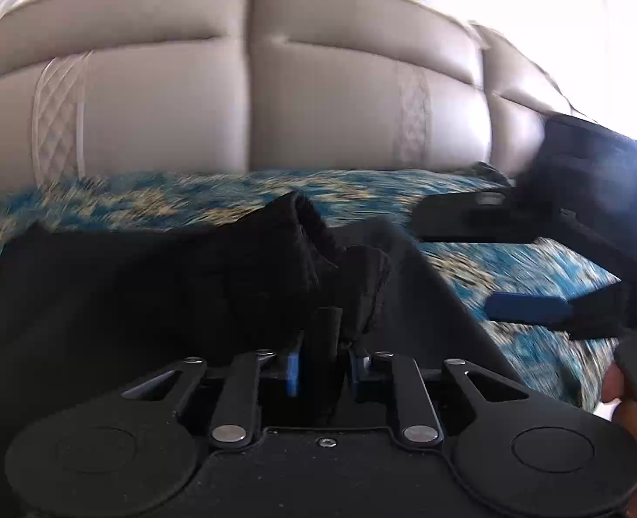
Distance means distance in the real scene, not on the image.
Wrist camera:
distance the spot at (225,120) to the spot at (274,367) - 476 millimetres
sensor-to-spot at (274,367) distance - 93 millimetres
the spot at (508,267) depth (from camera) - 284 millimetres
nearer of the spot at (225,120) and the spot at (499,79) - the spot at (225,120)
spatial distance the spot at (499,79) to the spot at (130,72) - 944 millimetres
